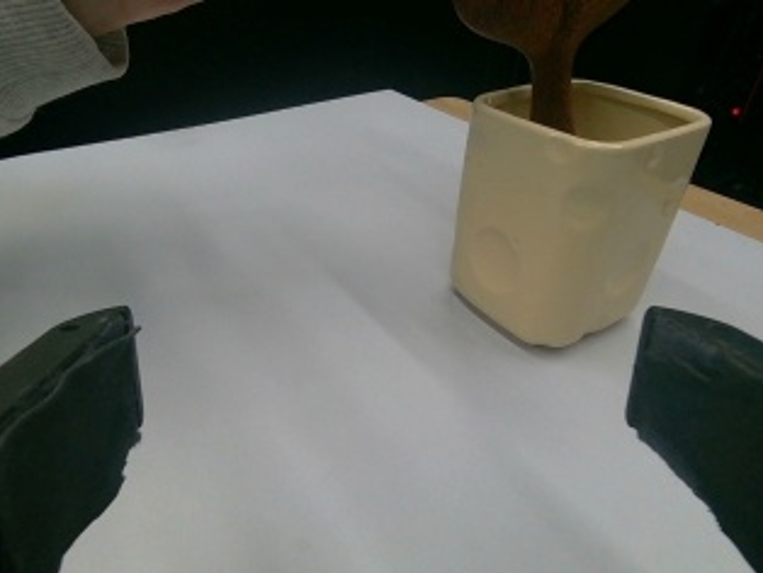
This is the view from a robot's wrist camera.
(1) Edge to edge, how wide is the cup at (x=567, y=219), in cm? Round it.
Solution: Something like 10 centimetres.
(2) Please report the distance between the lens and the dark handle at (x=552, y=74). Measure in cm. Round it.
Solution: I'd estimate 23 centimetres.
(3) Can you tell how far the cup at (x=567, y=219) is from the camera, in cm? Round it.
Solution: Roughly 22 centimetres from the viewpoint.
